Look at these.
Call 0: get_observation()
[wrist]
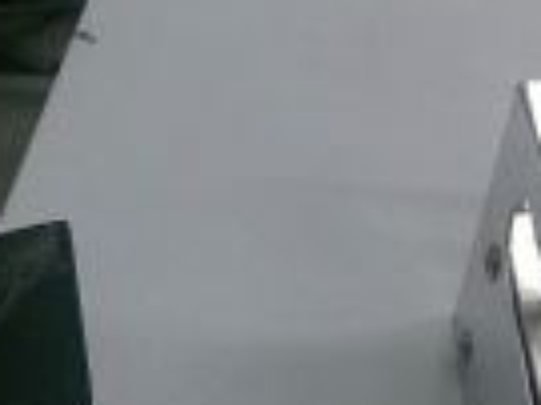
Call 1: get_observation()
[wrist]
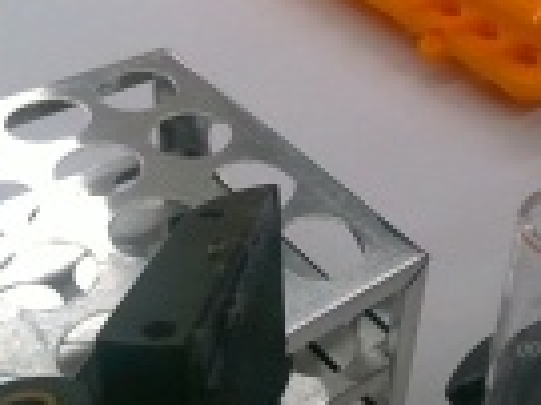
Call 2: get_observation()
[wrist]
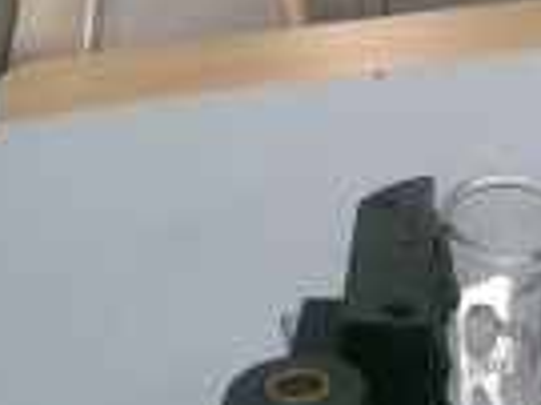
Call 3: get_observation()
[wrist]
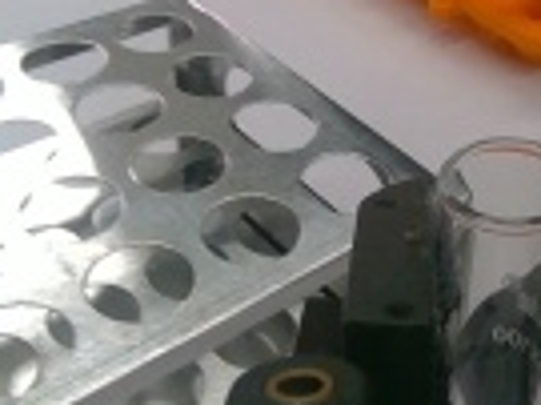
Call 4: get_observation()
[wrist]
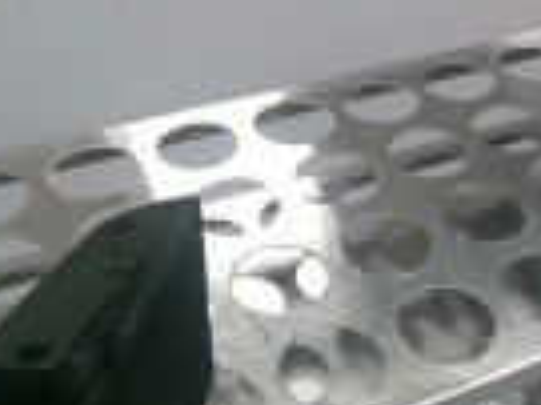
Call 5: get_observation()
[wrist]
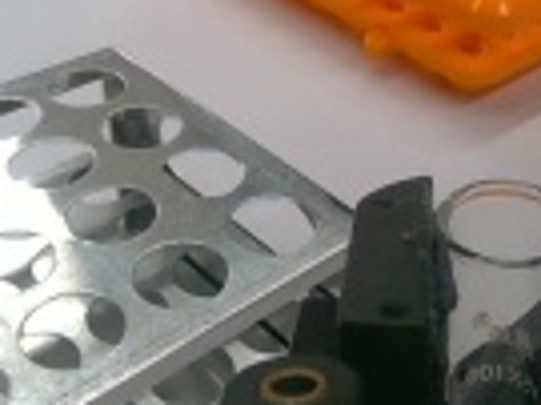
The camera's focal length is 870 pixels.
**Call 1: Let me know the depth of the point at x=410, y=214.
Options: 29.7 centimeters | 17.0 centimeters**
29.7 centimeters

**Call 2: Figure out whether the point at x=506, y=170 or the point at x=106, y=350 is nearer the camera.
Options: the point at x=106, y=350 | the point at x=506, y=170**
the point at x=106, y=350

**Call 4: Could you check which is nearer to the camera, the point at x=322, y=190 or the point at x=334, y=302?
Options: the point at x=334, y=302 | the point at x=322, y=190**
the point at x=334, y=302

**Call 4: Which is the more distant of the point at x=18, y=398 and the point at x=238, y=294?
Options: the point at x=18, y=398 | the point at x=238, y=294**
the point at x=238, y=294

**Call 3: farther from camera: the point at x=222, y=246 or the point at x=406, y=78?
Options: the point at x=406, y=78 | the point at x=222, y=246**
the point at x=406, y=78

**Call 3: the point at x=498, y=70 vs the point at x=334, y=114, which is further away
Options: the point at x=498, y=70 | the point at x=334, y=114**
the point at x=498, y=70

